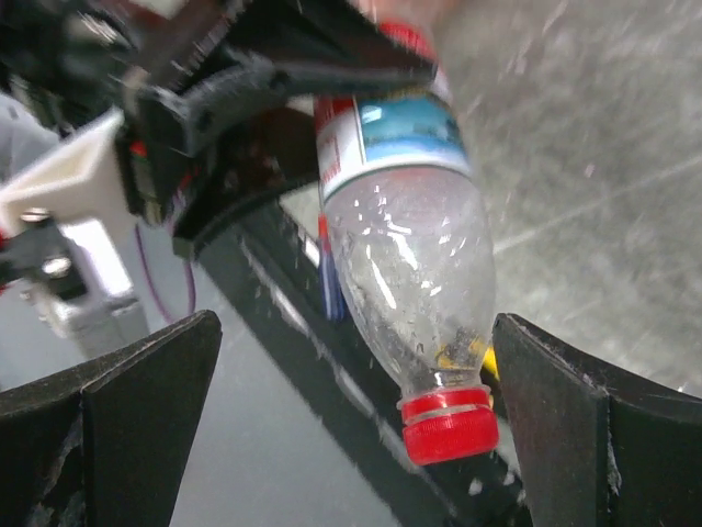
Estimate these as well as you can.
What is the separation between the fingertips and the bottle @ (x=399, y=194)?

6.1 cm, roughly.

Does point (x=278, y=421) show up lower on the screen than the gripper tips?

Yes.

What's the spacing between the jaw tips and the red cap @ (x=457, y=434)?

5.0 cm in a straight line.

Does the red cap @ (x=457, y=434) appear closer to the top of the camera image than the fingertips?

No.

